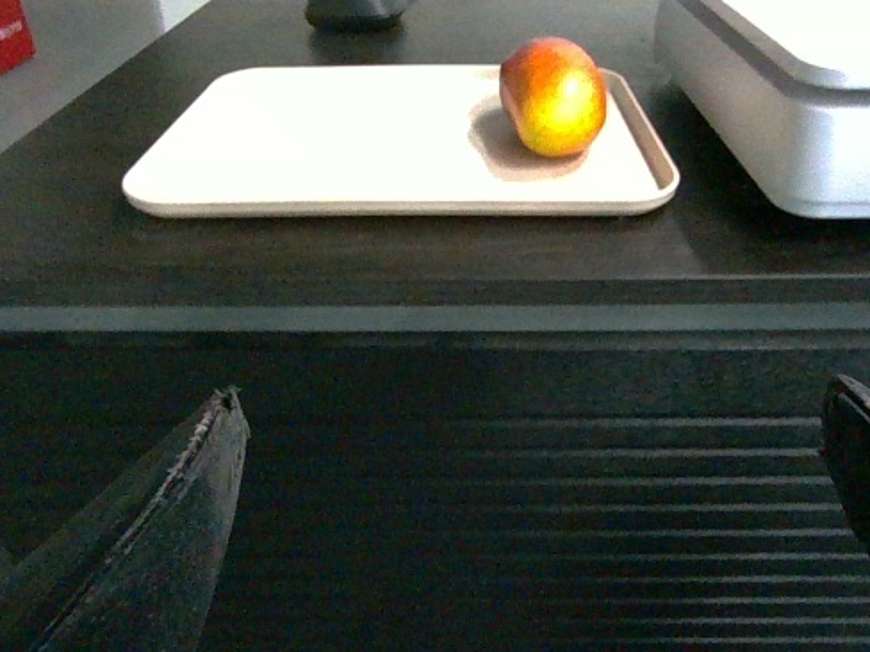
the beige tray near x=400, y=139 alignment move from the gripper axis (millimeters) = 49 left, 109 down
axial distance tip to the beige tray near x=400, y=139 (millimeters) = 355
